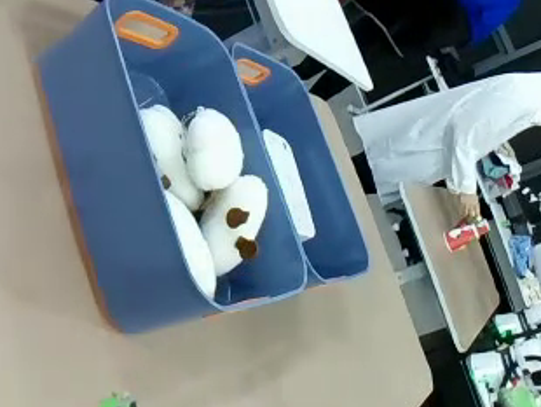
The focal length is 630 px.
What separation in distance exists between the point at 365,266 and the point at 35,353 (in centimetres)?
44.1

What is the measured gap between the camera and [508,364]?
206.2 centimetres

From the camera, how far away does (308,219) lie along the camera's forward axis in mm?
748

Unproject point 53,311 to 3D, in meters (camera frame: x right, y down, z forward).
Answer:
(-0.158, 0.076, 0.435)

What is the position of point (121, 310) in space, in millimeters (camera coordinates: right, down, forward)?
(-113, 79, 463)

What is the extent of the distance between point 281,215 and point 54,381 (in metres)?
0.282

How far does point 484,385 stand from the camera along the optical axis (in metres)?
1.931

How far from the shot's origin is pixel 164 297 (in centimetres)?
44.2

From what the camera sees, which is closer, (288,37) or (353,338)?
(353,338)

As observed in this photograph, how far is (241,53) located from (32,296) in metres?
0.392

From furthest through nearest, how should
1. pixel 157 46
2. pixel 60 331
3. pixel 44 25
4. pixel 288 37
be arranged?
pixel 288 37 → pixel 157 46 → pixel 44 25 → pixel 60 331

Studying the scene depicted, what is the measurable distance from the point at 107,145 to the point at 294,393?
14.12 inches

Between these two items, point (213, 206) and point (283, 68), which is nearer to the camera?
point (213, 206)

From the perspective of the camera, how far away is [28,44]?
51.9cm

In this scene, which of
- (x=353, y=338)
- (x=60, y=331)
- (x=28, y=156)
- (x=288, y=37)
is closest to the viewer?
(x=60, y=331)

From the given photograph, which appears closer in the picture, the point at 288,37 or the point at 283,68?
the point at 283,68

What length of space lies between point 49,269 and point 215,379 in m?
0.200

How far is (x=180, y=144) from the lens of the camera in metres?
0.558

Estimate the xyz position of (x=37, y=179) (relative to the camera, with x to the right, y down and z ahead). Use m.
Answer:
(-0.182, -0.020, 0.473)

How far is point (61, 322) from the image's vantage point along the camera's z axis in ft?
1.432

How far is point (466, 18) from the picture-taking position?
2974 mm

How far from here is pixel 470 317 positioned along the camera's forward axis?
2.075 metres

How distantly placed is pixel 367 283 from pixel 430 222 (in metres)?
1.103
